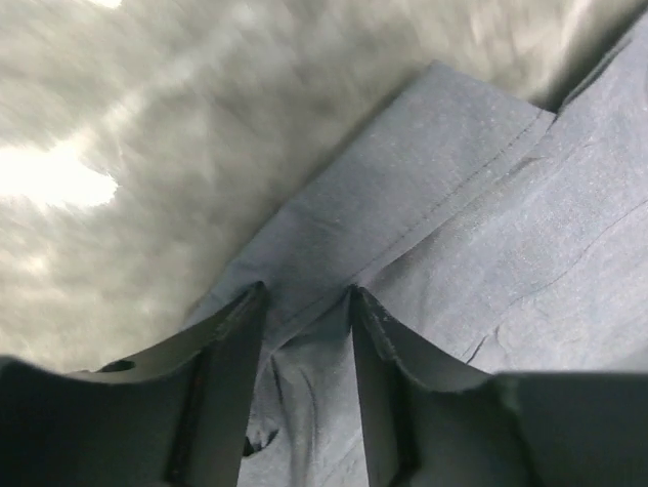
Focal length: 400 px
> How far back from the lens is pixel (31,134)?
10.9 cm
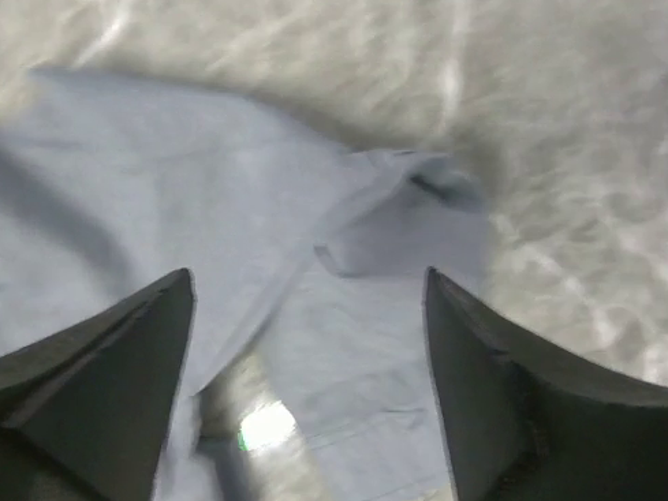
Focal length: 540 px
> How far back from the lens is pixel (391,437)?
29.3 cm
